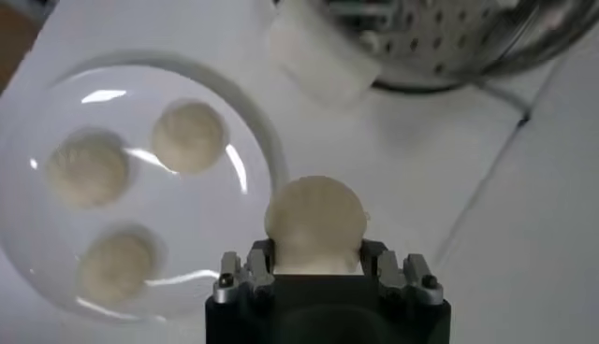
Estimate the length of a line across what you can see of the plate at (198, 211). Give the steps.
Physical size ≈ 36.0 cm
Edges: (135, 66), (135, 320)
Size in pixels = 320 - 66 = 254 px
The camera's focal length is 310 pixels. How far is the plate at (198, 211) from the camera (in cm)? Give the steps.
Distance = focal length · physical size / size in pixels = 310 · 36.0 / 254 = 43.9 cm
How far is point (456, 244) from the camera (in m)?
0.529
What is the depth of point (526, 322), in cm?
60.2
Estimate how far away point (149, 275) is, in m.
0.442
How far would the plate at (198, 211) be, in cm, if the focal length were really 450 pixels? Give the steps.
Distance = focal length · physical size / size in pixels = 450 · 36.0 / 254 = 63.8 cm
